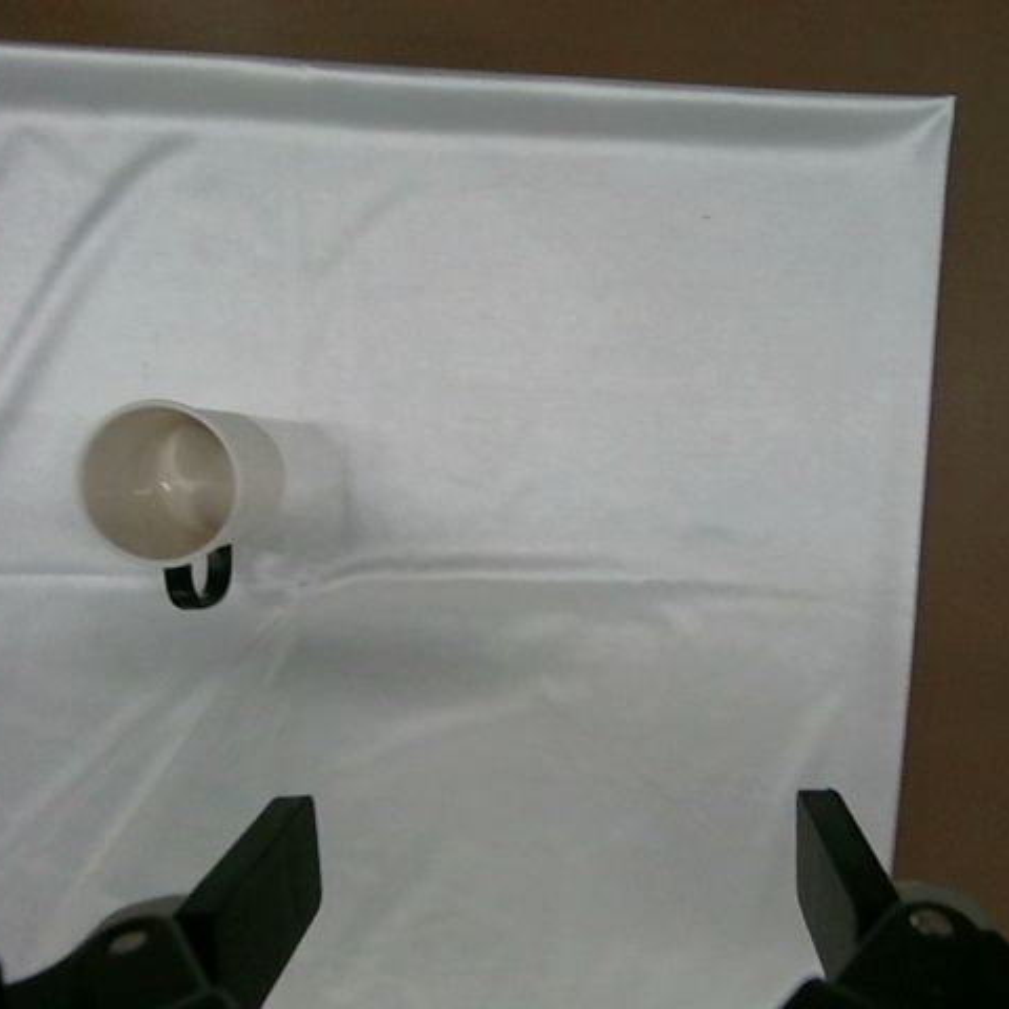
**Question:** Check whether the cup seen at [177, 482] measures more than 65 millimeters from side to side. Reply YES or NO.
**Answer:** YES

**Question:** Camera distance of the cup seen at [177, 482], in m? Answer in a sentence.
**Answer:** Relative to the camera, the cup seen at [177, 482] sits at a depth of 0.535 meters.

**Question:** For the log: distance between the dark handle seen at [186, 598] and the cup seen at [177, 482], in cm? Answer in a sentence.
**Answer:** The dark handle seen at [186, 598] and the cup seen at [177, 482] sit about 8.8 centimeters from each other.

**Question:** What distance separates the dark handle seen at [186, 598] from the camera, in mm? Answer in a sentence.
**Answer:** The dark handle seen at [186, 598] lies at roughly 492 millimeters from the camera.

